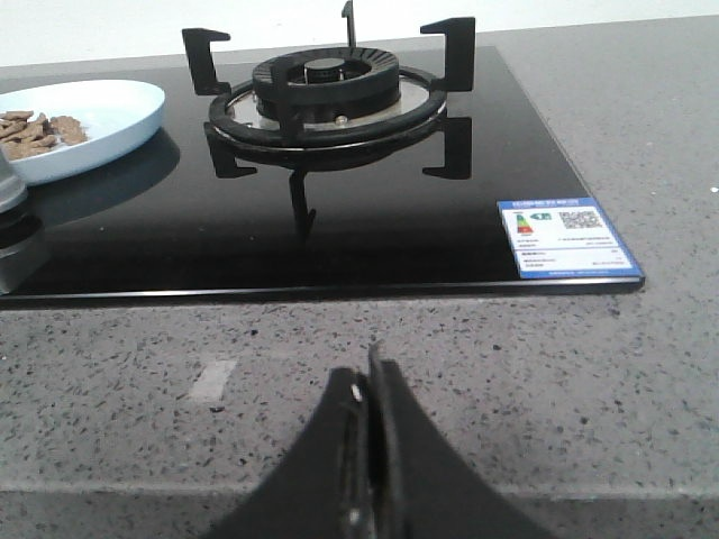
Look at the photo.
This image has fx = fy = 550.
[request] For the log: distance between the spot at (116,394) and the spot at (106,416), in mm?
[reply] 10 millimetres
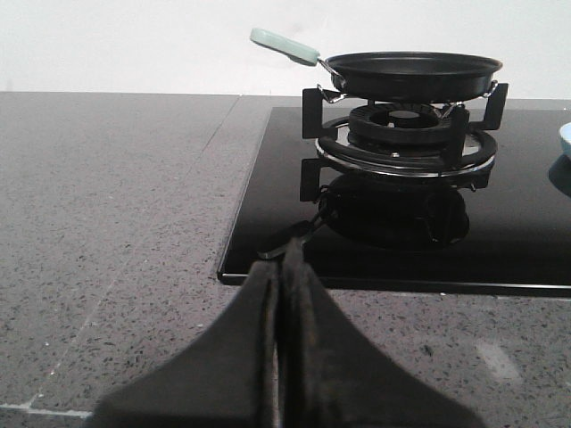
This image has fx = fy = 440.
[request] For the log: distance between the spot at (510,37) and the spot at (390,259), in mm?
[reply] 552 millimetres
